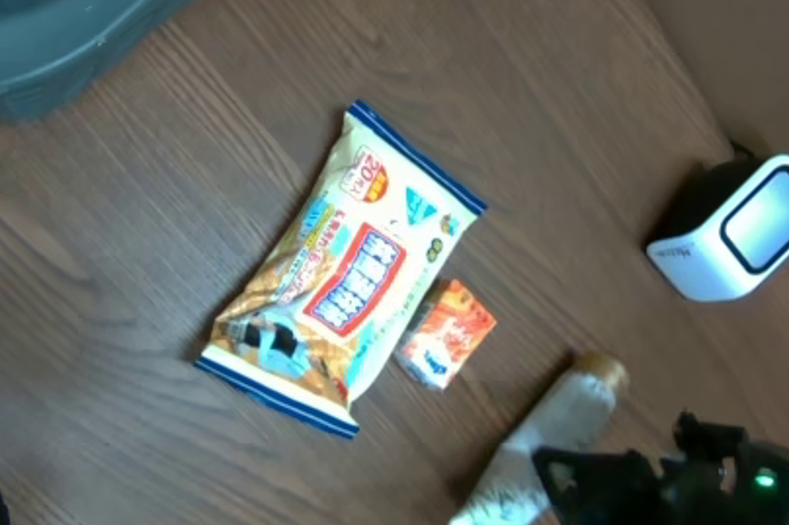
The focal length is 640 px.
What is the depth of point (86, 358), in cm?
42.3
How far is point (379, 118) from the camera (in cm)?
49.7
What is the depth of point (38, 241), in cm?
40.9
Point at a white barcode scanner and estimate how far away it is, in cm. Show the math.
Location: (743, 217)
Edge pixels: (691, 179), (778, 266)
Apparent size = √((778 − 691)² + (266 − 179)²) = 123 px
Real size ≈ 11.0 cm
Depth = focal length × real size ÷ apparent size = 640 × 11.0 ÷ 123 = 57.2 cm
